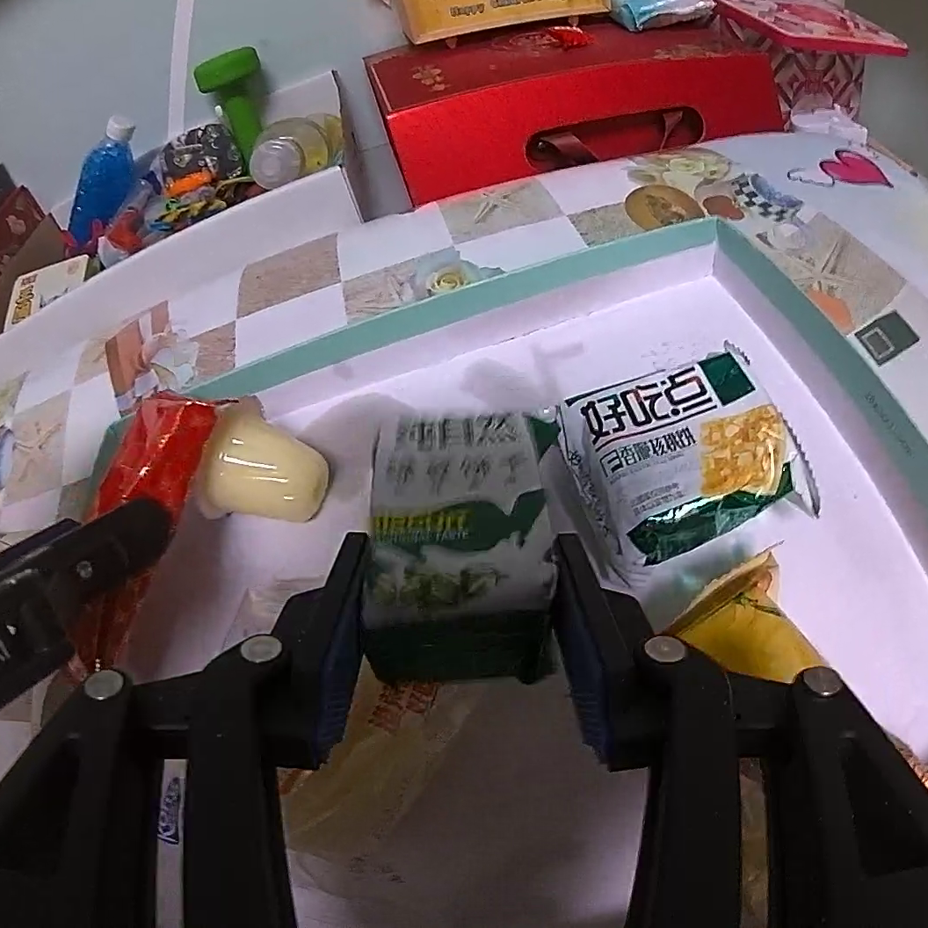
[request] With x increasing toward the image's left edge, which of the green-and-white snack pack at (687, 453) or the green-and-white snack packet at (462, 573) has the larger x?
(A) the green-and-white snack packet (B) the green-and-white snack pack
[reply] (A)
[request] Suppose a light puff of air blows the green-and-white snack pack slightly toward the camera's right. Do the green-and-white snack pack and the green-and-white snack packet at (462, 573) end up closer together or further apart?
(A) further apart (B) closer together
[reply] (A)
